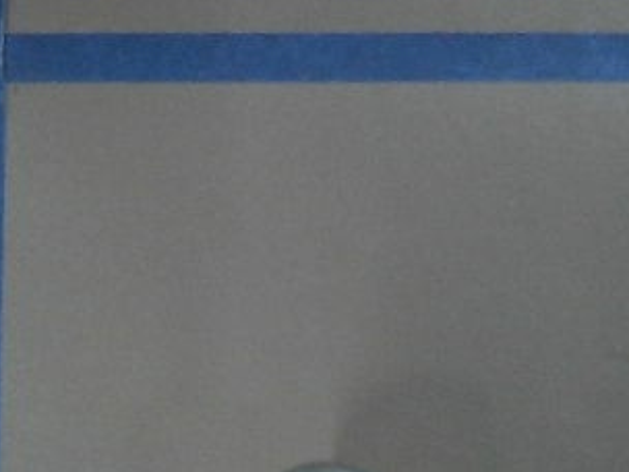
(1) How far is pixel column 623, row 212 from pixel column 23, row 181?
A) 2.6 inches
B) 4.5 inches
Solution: B
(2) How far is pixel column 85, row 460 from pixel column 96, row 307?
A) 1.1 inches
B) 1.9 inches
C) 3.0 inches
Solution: A
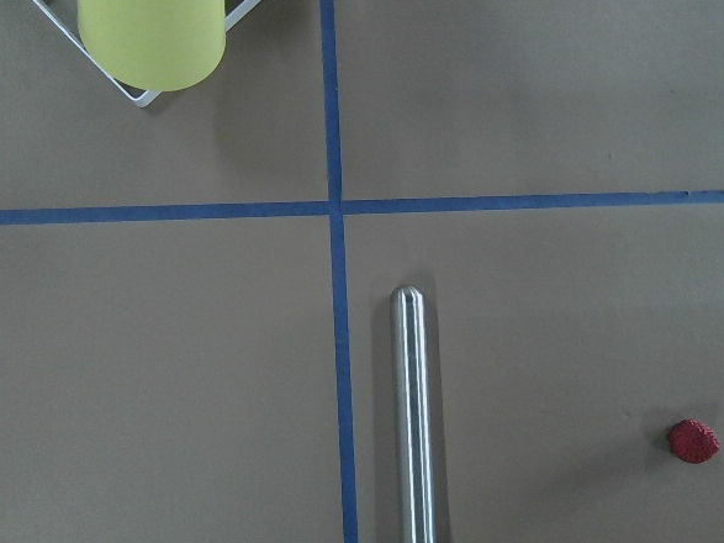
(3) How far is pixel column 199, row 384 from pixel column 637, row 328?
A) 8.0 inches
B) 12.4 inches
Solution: B
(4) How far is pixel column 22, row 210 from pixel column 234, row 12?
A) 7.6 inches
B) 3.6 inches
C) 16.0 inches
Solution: A
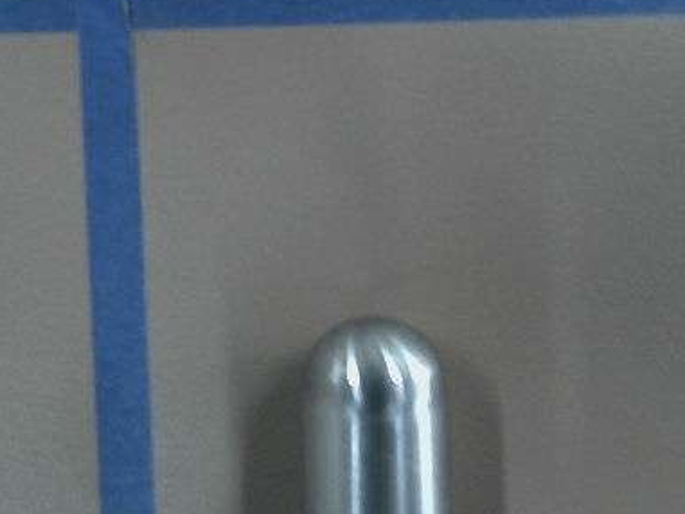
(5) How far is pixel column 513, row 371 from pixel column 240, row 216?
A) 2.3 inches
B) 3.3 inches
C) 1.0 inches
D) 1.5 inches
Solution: A
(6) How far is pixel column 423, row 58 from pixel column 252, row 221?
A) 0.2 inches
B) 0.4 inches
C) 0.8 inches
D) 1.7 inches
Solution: D
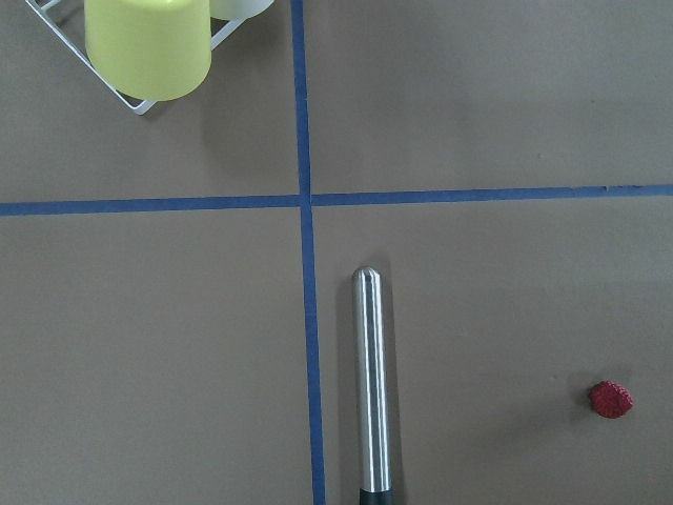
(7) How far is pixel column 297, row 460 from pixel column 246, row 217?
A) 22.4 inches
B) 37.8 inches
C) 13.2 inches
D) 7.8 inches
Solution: D
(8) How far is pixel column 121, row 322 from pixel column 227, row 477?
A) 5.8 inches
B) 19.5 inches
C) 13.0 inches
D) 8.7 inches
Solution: A
